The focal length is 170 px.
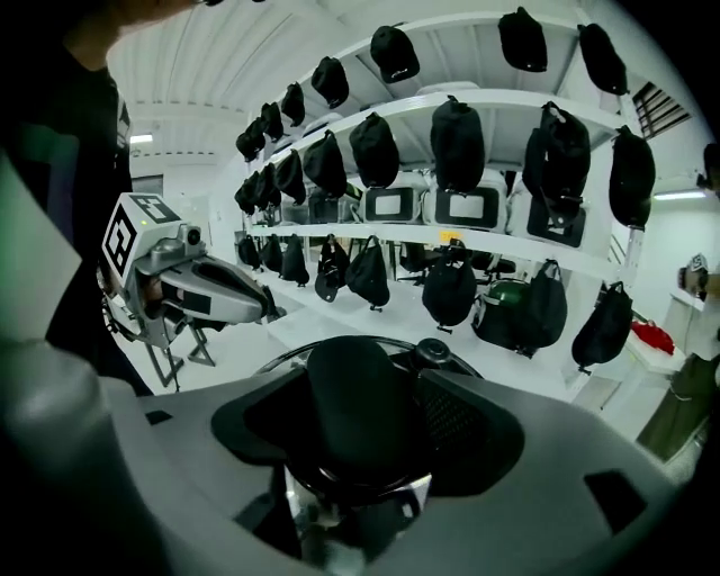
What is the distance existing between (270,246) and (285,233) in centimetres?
12.4

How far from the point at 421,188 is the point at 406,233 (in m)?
0.288

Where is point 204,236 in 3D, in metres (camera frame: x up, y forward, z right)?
(1.004, 2.733, -3.170)

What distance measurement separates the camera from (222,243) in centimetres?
309.2

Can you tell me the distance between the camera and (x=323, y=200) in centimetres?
85.5

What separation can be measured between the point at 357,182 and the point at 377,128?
0.489m

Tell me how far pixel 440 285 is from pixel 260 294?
1.355ft

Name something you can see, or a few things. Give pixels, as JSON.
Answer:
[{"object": "black lid handle", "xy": [361, 411]}]

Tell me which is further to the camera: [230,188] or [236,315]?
[230,188]

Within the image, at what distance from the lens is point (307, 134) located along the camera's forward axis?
0.793 meters

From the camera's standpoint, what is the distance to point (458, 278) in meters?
0.395

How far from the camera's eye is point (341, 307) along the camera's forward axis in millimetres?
847

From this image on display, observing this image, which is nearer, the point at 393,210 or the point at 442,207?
the point at 442,207

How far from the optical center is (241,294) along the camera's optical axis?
14.1cm

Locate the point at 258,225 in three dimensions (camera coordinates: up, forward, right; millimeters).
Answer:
(471, 1188, -782)

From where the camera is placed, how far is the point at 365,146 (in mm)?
405

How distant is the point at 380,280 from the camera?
0.553 metres

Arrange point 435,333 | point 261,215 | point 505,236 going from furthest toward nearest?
1. point 261,215
2. point 435,333
3. point 505,236
